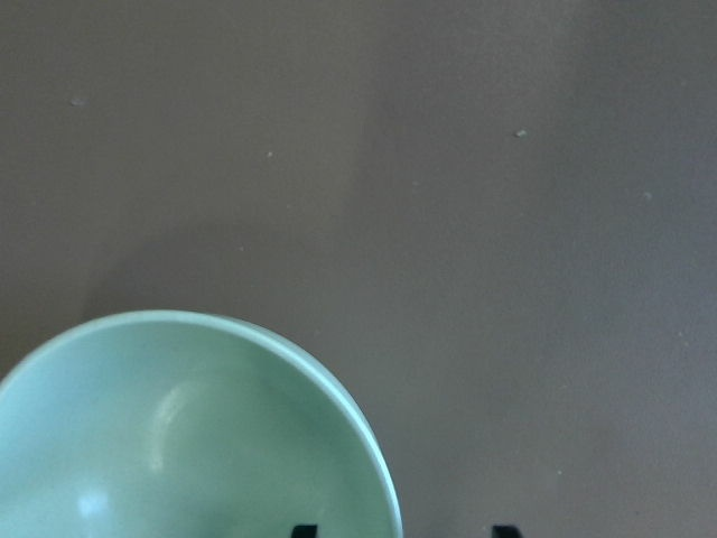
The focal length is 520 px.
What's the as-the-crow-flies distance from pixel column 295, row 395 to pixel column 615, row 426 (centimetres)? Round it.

12 cm

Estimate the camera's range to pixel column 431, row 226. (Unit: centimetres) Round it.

19 cm

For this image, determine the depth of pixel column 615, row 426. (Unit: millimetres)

191 mm

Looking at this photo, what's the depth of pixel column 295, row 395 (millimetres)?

197 mm

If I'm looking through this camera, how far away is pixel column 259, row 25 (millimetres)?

189 mm

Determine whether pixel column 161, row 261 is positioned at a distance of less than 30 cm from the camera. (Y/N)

Y

